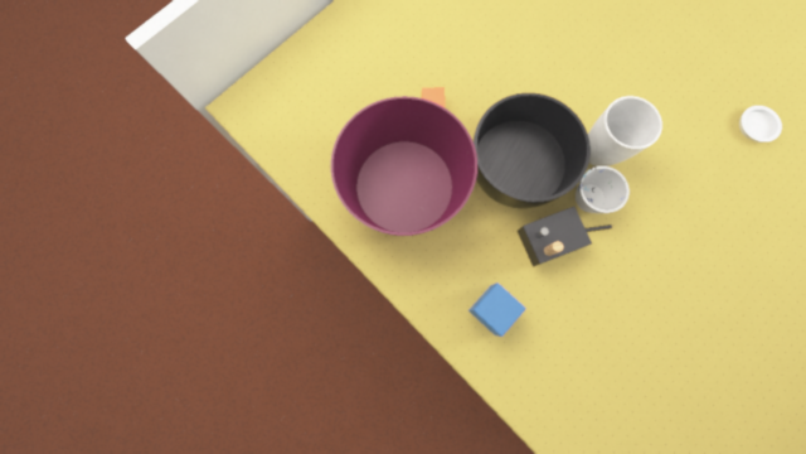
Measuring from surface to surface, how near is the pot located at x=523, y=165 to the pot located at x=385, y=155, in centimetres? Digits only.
1.0
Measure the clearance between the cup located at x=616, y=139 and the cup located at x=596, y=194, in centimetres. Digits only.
1.0
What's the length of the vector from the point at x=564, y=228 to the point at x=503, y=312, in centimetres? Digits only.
14.2
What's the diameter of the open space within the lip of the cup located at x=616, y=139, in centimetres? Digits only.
6.7
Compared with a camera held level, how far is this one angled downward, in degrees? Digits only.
78
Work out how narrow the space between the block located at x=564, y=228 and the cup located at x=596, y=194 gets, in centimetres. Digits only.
1.2
